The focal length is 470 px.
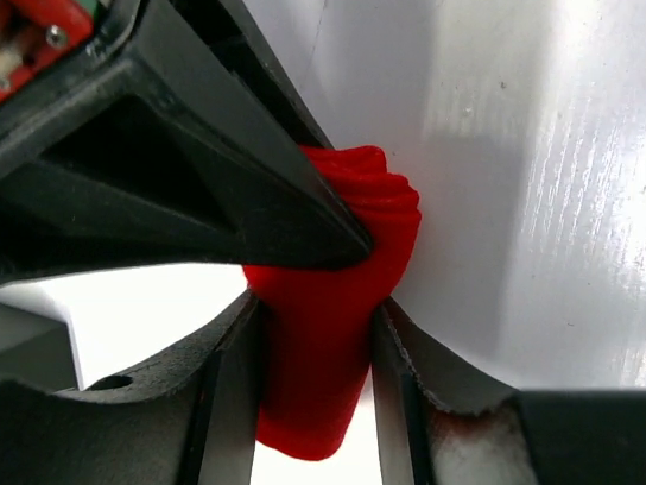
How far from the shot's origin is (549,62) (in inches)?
4.46

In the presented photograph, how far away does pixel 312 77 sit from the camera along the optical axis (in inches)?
5.56

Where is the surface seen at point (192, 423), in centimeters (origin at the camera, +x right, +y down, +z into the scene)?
(-2.0, 2.8, 7.2)

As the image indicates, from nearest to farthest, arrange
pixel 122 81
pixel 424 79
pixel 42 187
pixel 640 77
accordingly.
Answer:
pixel 122 81 < pixel 42 187 < pixel 640 77 < pixel 424 79

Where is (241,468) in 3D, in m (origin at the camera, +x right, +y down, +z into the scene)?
(-0.018, 0.051, 0.105)

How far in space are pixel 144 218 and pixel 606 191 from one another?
0.110 metres

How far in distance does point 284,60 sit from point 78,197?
8.4 cm

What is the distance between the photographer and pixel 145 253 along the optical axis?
105 millimetres

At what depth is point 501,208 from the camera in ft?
0.418

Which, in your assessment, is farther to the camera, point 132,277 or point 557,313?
point 132,277

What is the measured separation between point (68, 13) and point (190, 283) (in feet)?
0.469

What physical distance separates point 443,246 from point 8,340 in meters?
0.198

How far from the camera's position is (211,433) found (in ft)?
0.262

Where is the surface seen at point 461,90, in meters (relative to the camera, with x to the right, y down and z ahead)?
(0.037, -0.041, 0.124)

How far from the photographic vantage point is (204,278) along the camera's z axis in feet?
0.600

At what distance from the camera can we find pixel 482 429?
0.139 ft

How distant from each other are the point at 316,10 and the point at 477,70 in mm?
50

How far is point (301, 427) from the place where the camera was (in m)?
0.137

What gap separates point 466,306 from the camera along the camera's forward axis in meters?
0.140

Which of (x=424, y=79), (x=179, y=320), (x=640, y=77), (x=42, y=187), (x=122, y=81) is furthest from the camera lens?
(x=179, y=320)

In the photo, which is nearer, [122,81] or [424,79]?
[122,81]

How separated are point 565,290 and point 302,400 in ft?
0.265

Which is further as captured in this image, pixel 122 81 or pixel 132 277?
pixel 132 277
